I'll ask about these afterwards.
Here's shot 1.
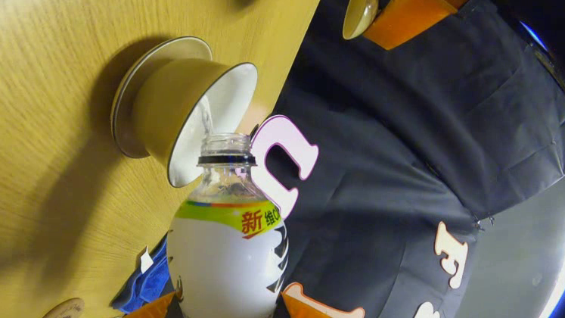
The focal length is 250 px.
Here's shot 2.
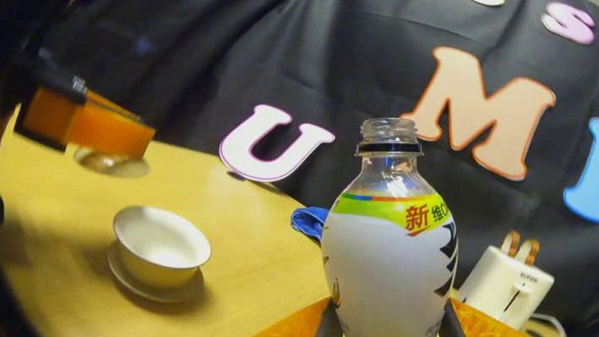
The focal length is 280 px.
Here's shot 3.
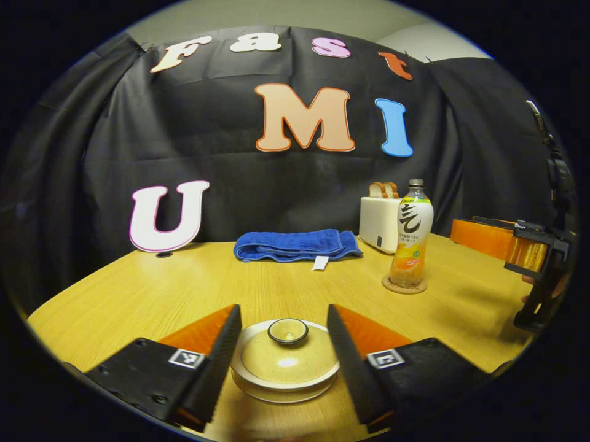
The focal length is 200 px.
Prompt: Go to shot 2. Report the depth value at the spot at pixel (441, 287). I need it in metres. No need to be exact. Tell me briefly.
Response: Maybe 0.10 metres.

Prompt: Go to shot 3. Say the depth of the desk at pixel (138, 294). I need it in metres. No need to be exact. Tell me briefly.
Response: 0.24 metres, roughly.

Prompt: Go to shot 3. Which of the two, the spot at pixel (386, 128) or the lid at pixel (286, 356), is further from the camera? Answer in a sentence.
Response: The farther one is the spot at pixel (386, 128).

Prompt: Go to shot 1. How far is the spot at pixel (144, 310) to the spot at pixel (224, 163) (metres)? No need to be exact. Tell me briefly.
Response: Close to 0.10 metres.

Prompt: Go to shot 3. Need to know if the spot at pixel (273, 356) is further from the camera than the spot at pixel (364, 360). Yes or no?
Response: Yes

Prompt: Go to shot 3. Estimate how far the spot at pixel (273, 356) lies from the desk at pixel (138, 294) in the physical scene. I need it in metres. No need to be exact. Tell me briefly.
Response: ~0.30 metres

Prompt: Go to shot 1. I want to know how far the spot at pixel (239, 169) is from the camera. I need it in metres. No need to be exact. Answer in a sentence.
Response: The depth is 0.12 metres.

